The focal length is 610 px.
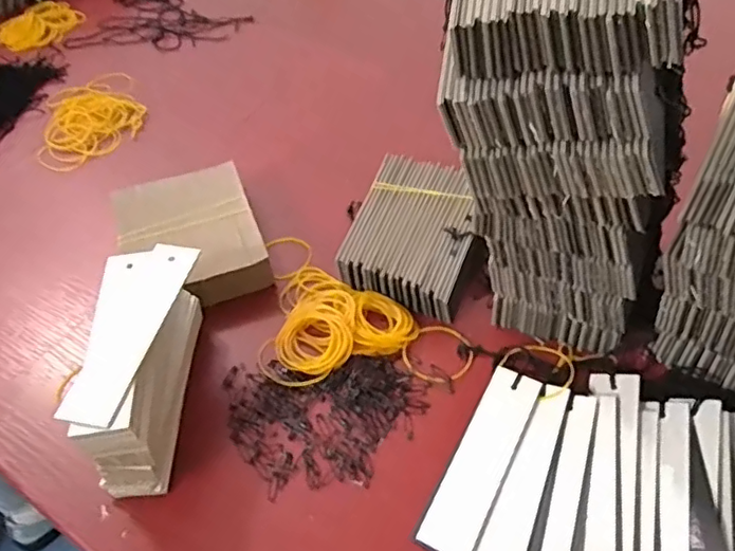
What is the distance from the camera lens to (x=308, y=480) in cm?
38.8

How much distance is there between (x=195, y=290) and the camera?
448mm

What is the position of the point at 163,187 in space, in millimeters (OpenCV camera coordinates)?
(-169, -74, 508)

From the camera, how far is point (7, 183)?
602 millimetres

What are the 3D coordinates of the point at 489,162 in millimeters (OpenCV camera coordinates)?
(62, -58, 306)

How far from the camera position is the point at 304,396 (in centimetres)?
42.5

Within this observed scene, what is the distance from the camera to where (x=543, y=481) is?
373mm

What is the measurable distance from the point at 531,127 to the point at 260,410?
0.848 ft

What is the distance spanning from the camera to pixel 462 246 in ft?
1.50

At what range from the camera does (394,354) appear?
1.448 feet

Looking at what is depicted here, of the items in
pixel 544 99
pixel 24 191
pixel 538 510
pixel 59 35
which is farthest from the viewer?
pixel 59 35

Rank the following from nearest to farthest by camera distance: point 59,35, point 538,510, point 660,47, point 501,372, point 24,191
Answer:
point 660,47 → point 538,510 → point 501,372 → point 24,191 → point 59,35

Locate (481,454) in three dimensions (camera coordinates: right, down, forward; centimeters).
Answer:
(7.2, 11.1, 38.8)

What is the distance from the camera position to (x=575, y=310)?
41.2 centimetres

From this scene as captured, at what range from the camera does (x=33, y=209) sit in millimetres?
635

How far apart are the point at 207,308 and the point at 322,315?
0.286 feet

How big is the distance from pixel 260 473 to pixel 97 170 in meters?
0.42

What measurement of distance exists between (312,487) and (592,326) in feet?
0.70

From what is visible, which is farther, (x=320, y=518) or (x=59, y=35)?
(x=59, y=35)

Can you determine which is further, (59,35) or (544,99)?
(59,35)

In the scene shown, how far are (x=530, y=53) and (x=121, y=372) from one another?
267mm

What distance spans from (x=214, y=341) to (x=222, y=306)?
29 mm

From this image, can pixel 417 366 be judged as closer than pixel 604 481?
No
